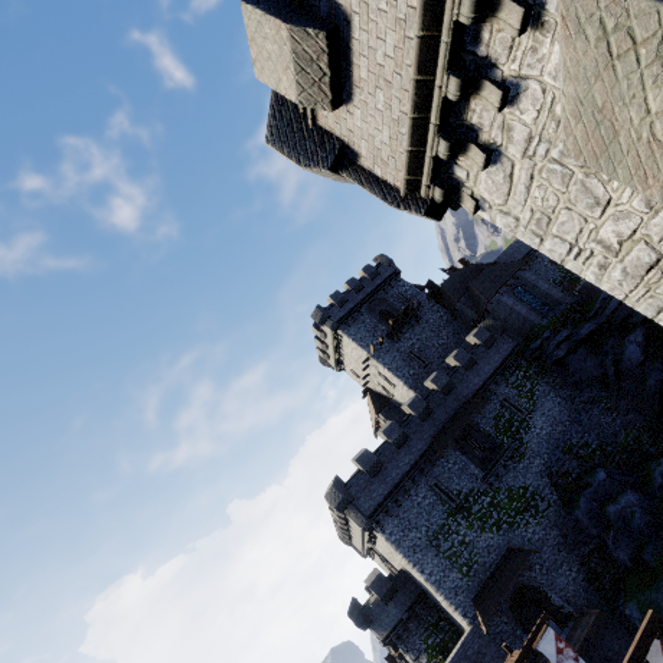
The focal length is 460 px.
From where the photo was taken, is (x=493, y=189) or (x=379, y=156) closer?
(x=493, y=189)

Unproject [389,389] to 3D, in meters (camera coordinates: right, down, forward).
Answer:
(6.50, 6.13, 49.36)

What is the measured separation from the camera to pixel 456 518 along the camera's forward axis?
33821mm

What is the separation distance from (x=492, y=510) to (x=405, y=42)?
34.4 metres

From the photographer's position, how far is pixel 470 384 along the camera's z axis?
126ft

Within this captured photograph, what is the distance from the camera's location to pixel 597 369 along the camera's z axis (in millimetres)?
37304

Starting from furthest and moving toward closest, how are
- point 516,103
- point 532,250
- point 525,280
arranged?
point 532,250 > point 525,280 > point 516,103

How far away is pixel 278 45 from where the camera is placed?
7.31 metres

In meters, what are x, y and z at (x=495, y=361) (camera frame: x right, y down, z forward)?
(14.43, 2.52, 39.39)

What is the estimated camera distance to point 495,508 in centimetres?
3392

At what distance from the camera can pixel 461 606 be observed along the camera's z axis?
31.1m

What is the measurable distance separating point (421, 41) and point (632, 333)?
3821 centimetres

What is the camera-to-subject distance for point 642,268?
6.02m

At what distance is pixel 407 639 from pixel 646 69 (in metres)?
41.1

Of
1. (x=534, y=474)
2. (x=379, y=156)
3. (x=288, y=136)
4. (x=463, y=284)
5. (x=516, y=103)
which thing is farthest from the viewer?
(x=463, y=284)

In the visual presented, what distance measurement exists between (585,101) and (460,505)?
35.1m

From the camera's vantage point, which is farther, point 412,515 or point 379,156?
point 412,515

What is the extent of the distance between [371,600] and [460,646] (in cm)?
817

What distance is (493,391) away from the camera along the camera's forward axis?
3845cm

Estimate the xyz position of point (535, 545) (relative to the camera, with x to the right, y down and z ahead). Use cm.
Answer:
(1457, 1505, 3248)

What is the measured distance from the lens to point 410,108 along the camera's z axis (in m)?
6.70

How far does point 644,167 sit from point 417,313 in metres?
46.4
